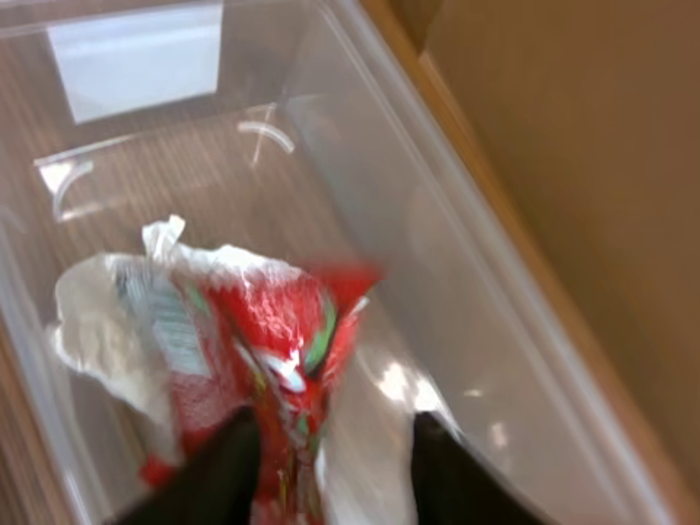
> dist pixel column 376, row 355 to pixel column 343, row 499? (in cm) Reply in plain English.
Straight line: 8.0 cm.
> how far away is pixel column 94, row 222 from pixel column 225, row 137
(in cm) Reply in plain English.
~9.5 cm
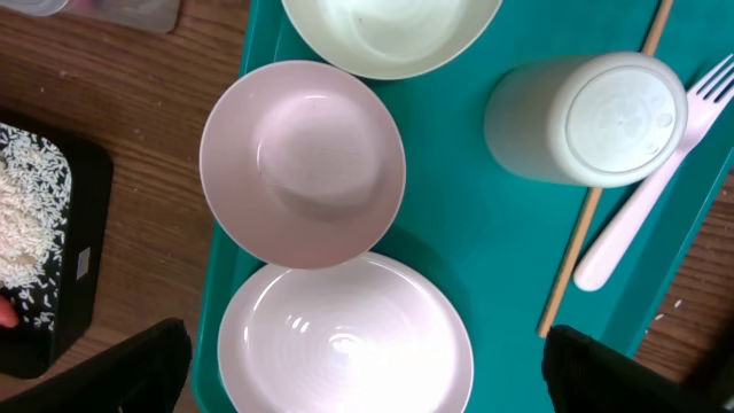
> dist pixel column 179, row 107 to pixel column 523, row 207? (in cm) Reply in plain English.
Straight line: 24.6 cm.
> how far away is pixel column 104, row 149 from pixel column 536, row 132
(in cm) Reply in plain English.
~28.6 cm
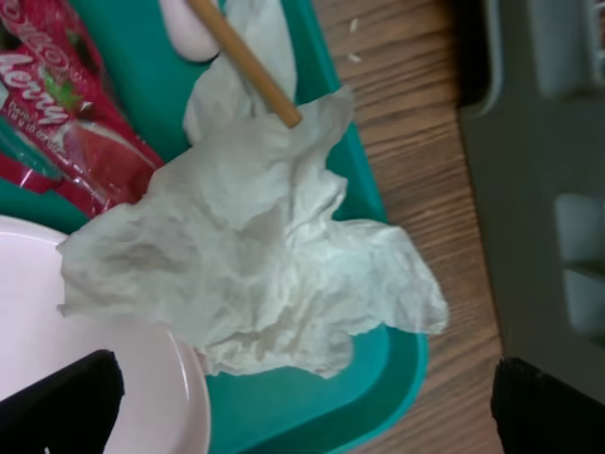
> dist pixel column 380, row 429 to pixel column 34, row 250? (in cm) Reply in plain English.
Straight line: 18.2 cm.
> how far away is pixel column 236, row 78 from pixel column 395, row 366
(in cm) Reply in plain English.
~15.9 cm
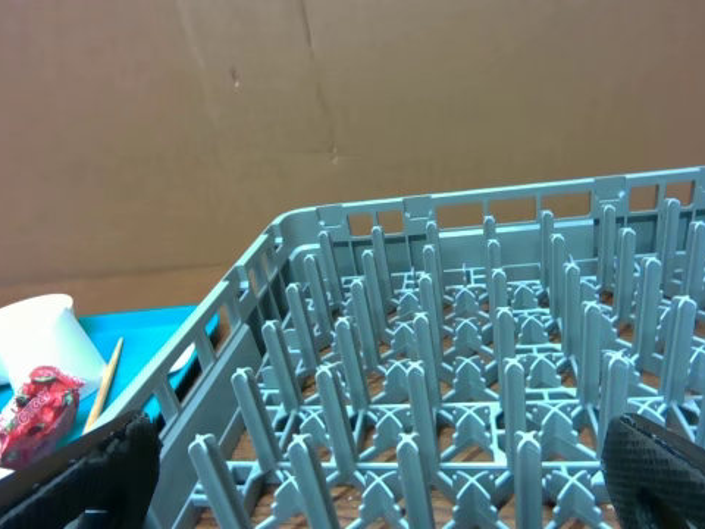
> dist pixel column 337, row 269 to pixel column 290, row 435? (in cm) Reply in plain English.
Straight line: 18.4 cm.
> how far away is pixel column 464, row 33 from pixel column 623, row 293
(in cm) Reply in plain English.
~31.6 cm
